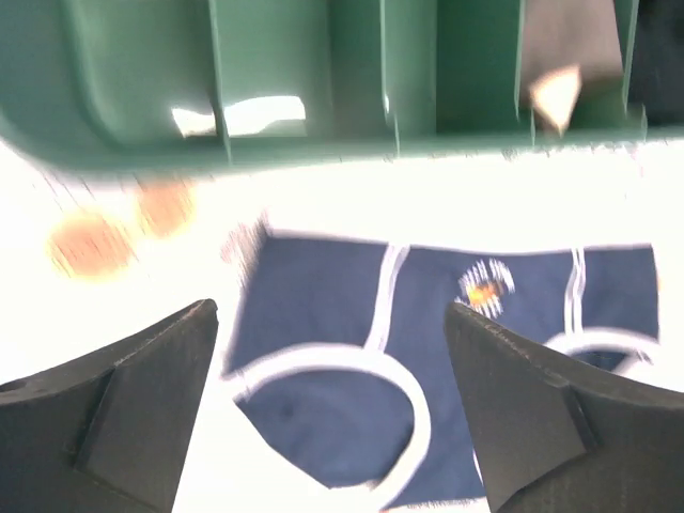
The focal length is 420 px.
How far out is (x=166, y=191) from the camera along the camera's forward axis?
7.94 inches

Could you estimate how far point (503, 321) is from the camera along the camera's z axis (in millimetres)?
287

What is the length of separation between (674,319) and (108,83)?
0.433 metres

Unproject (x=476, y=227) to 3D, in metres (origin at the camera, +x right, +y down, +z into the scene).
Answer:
(0.089, -0.021, 0.261)

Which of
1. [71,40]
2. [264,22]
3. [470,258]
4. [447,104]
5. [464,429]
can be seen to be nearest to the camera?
[71,40]

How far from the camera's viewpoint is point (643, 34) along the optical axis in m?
0.192

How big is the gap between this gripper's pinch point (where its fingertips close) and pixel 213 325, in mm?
42

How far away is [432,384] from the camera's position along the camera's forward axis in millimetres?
281

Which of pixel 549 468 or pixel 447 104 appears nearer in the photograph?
pixel 549 468

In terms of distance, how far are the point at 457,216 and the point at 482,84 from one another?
8.4 cm

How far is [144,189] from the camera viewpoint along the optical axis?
7.81 inches

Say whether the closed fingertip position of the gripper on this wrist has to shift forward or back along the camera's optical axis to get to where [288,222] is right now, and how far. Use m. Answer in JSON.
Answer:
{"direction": "forward", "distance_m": 0.074}

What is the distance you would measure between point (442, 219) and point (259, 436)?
171mm

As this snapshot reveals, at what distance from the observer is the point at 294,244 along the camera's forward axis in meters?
0.228

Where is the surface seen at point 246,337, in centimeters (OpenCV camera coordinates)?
(-4.8, 4.2, 23.2)

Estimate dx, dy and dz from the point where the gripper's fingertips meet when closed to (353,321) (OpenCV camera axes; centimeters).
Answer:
(1.3, 1.8, 10.1)

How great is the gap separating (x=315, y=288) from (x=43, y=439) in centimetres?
17.9

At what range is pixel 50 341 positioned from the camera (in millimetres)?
202

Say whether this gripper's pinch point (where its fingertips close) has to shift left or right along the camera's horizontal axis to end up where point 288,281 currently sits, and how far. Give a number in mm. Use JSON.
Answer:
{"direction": "left", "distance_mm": 24}

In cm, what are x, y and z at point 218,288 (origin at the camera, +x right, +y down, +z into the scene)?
(-6.1, 1.5, 22.1)

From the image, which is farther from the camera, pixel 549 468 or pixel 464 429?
pixel 464 429

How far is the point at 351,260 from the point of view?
0.240 meters

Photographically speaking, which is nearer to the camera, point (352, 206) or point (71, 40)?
point (71, 40)

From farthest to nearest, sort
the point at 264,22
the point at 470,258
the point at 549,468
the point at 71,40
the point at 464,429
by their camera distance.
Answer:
the point at 464,429 > the point at 470,258 > the point at 264,22 > the point at 71,40 > the point at 549,468

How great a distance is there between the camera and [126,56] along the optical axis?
182 millimetres

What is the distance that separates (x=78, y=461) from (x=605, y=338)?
1.183 ft

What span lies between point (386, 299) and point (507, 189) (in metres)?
0.103
